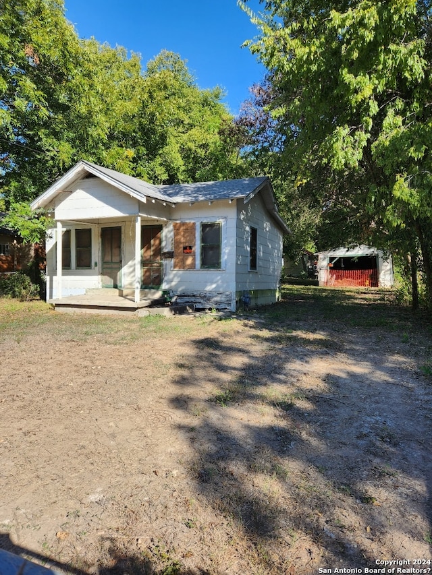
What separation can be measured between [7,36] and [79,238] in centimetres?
642

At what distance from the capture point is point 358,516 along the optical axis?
2338mm

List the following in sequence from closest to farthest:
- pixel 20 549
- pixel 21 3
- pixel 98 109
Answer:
pixel 20 549
pixel 21 3
pixel 98 109

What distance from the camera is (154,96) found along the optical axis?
17.0 m

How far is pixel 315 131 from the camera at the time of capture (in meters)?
8.41

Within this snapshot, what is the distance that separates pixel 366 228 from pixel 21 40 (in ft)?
43.1

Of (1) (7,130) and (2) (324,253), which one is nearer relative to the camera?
(1) (7,130)

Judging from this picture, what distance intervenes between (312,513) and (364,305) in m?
13.2

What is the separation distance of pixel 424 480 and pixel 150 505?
200 centimetres

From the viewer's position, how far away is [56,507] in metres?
2.41

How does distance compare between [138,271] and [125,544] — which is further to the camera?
[138,271]

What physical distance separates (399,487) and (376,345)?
16.2ft

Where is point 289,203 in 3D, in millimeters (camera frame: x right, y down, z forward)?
(3986, -4555, 19922)

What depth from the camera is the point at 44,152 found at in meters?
13.5

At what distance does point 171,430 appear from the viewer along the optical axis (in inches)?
138

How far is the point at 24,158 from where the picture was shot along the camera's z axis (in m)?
14.1

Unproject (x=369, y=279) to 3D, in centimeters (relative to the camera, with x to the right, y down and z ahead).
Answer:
(1257, -66, 2995)

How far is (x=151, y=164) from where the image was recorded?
1708 cm

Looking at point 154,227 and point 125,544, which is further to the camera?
point 154,227

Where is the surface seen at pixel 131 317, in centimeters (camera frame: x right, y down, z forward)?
(-235, 85, 1024)

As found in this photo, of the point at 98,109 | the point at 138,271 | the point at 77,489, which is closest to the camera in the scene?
the point at 77,489

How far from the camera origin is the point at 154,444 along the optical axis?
10.6 ft

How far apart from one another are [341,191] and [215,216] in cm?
389
